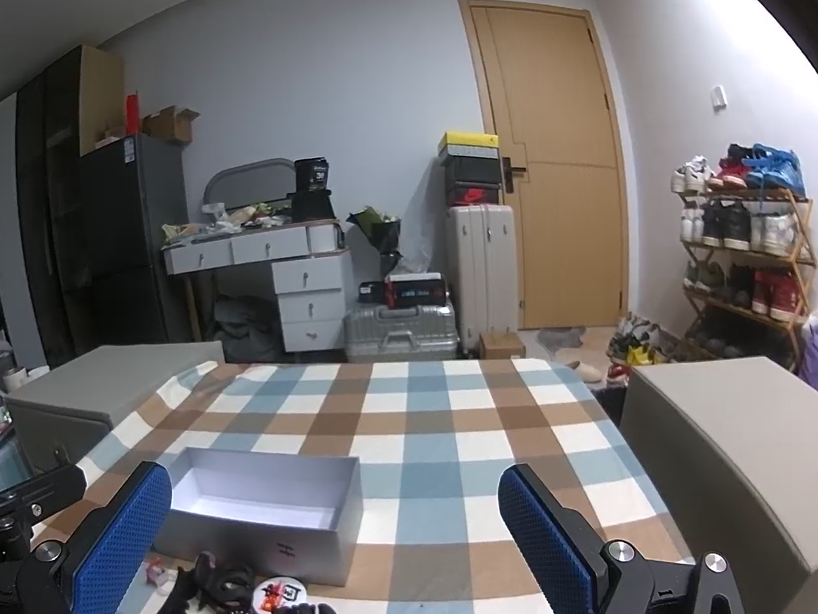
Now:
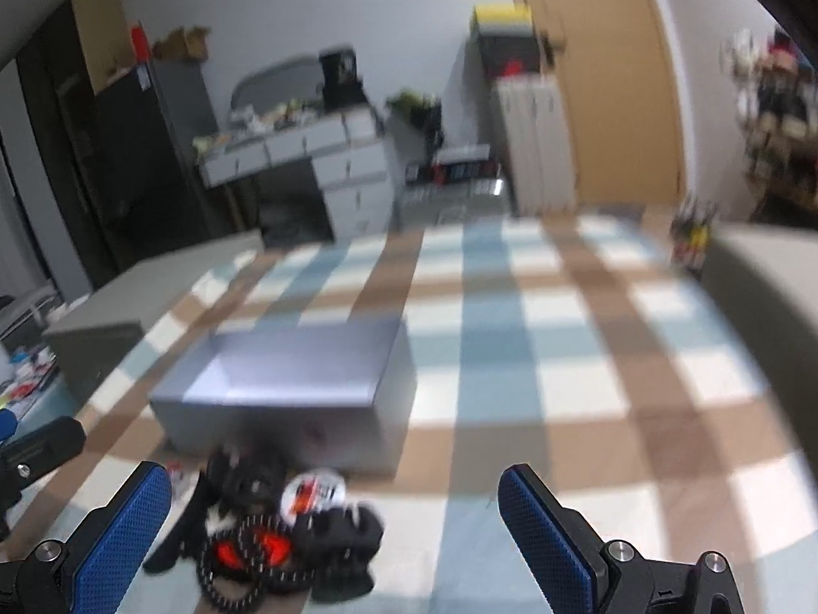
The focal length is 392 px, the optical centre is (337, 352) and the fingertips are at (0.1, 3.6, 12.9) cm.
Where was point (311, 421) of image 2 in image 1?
[282, 539]
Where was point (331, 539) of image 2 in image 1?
out of view
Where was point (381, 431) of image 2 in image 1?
[338, 549]
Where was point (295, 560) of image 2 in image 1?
out of view
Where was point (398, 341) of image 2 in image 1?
[354, 479]
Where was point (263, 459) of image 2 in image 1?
[238, 565]
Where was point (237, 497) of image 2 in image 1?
[216, 593]
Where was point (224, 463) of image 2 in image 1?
[206, 563]
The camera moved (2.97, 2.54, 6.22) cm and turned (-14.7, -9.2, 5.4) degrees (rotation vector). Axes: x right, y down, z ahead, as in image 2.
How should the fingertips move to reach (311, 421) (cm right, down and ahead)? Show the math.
In image 1: (282, 539)
Lens distortion: too large to triangulate
Estimated depth ≈ 22.0 cm
Right of the camera = (x - centre x) * depth / focal length = (311 - 337) * 22.0 / 392 = -1.5 cm
Down from the camera = (y - centre y) * depth / focal length = (421 - 352) * 22.0 / 392 = 3.9 cm
Offset = (right, down, depth) - fingertips = (-1.5, 3.9, 22.0) - (0.1, 3.6, 12.9) = (-1.6, 0.3, 9.1) cm
Between the fingers? no
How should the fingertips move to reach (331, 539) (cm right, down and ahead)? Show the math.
In image 1: out of view, so can't triangulate
Estimated depth ≈ 17.0 cm
Right of the camera ≈ -0.3 cm
Down from the camera ≈ 8.8 cm
Offset = (right, down, depth) - fingertips = (-0.3, 8.8, 17.0) - (0.1, 3.6, 12.9) = (-0.4, 5.2, 4.1) cm
Between the fingers? no
